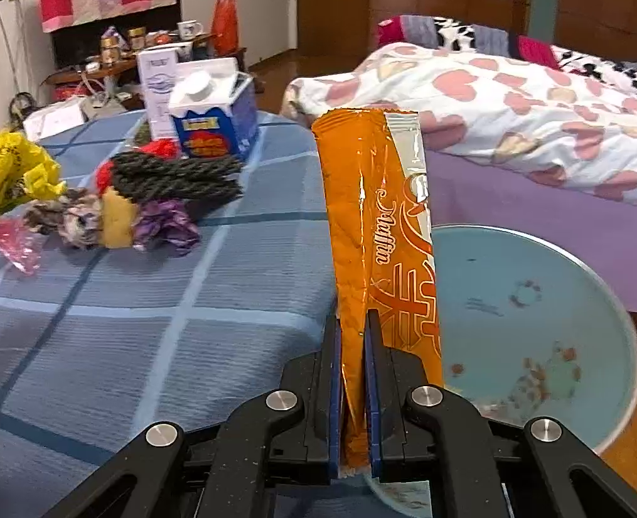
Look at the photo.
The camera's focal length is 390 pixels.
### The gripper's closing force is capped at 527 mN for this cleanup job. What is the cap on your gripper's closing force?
527 mN

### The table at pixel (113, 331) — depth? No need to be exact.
22 centimetres.

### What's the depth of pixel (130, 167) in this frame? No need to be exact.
25 centimetres.

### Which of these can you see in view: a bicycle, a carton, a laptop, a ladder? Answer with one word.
Carton

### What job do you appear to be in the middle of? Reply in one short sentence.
I seem to be clearing up litter by moving a wrapper over to a round bin.

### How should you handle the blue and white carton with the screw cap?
Keep it upright and grip gently

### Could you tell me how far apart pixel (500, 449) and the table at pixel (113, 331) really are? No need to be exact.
23 centimetres.

